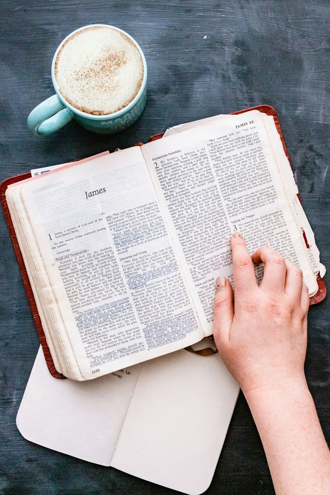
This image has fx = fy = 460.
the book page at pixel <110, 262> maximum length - 21.1 cm
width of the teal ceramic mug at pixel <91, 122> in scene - 11.5 cm
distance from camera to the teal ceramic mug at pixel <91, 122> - 42.8 cm
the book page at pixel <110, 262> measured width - 13.5 cm
